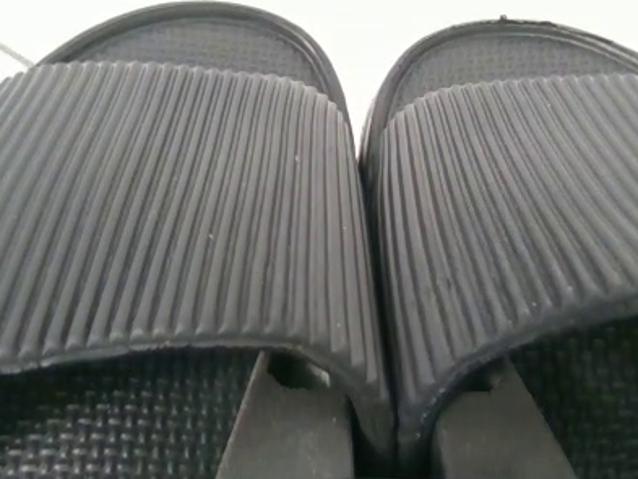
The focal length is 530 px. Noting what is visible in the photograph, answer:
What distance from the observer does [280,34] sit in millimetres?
133

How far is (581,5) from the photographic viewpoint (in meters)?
0.30

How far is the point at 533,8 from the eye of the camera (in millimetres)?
302

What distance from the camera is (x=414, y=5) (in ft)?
1.02

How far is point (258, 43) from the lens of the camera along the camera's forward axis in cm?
13.1

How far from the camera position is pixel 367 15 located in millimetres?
309
